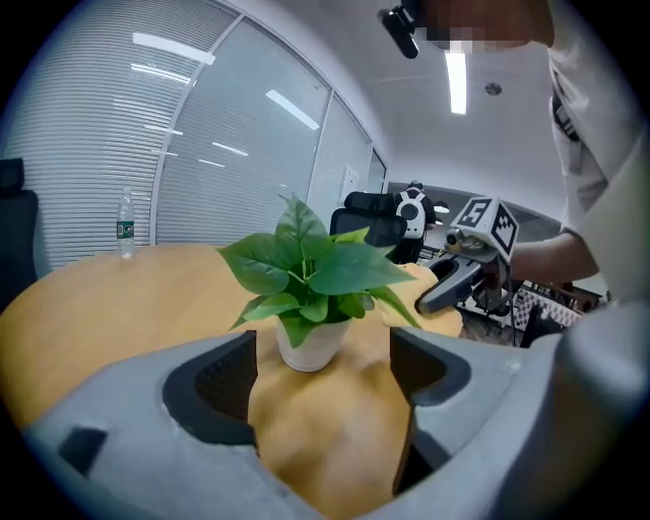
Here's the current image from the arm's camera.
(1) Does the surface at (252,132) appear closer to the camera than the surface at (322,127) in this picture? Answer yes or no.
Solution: Yes
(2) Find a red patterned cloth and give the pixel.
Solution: Not found
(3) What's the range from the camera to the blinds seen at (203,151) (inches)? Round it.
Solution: 24 inches
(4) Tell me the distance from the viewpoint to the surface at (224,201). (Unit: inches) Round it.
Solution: 32 inches
